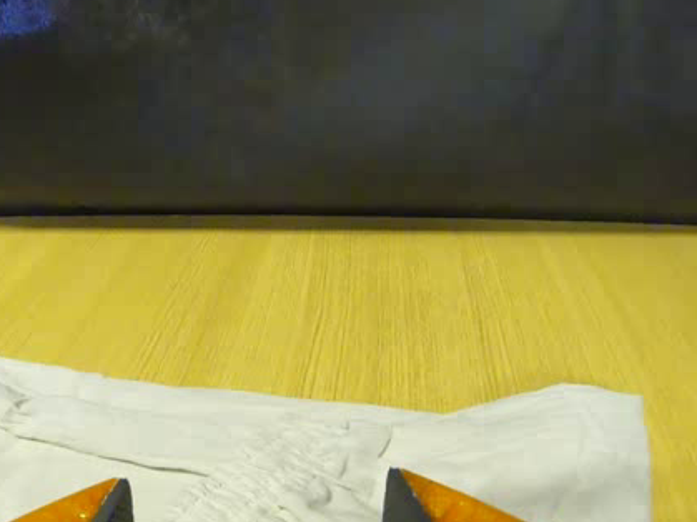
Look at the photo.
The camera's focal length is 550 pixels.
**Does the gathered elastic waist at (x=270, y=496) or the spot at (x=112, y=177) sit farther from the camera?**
I think the spot at (x=112, y=177).

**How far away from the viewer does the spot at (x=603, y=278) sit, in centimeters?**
I'd say 48.4 centimeters.

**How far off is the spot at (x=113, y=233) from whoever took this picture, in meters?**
Maybe 0.592 meters.

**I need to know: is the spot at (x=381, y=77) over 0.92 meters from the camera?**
no

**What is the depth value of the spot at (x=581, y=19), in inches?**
Somewhere near 16.3 inches.

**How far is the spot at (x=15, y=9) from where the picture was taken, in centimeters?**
Maybe 40.2 centimeters.

